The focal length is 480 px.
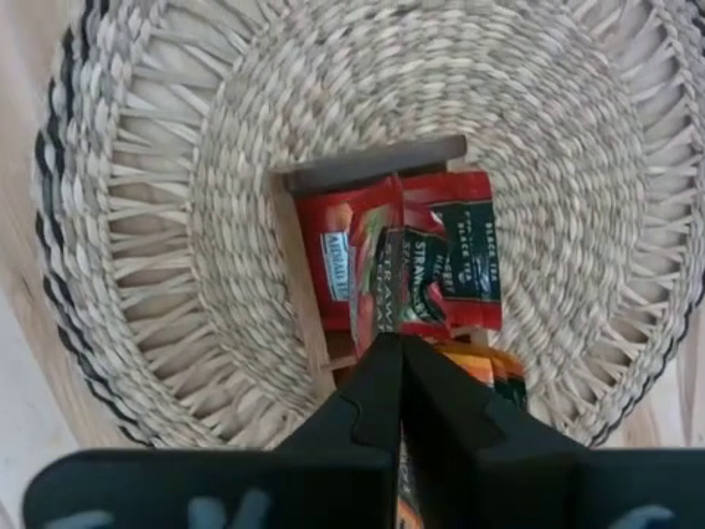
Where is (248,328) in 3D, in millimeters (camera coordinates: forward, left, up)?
(239, 52, -32)

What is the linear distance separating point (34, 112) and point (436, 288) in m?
0.186

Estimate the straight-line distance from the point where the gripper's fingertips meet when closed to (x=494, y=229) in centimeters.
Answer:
9.6

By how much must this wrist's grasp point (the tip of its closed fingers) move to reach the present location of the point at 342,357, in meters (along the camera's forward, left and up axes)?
(0.089, 0.014, -0.020)

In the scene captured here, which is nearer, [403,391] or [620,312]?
[403,391]

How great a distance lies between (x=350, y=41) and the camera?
0.222 meters

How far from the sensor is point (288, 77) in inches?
8.63

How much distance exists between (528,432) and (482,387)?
16 mm

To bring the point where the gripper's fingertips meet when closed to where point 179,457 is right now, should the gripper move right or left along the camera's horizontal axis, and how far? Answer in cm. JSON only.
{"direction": "left", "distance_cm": 2.3}

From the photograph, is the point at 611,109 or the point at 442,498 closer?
the point at 442,498

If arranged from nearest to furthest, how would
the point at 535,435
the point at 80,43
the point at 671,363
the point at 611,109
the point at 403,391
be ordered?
the point at 535,435 → the point at 403,391 → the point at 80,43 → the point at 611,109 → the point at 671,363

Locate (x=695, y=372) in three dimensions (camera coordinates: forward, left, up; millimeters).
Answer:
(315, -229, -72)

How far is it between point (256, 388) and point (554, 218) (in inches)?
7.33

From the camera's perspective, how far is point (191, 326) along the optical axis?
0.766ft

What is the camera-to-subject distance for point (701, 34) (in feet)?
0.852

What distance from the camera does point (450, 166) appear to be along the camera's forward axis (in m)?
0.186

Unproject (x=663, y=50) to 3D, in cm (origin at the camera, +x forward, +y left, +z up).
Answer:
(25.6, -16.8, 11.6)

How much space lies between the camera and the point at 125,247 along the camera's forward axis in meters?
0.219

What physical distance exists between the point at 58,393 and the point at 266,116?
0.548ft

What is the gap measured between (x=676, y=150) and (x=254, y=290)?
251 millimetres

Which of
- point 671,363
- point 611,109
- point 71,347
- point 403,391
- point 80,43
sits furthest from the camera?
point 671,363

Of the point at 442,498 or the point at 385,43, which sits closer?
the point at 442,498

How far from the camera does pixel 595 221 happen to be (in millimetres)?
270

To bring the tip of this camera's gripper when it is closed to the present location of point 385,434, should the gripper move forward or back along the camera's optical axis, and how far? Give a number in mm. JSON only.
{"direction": "back", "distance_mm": 47}

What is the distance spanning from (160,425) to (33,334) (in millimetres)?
74

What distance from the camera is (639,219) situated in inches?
10.87

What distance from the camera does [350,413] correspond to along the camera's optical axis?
68mm
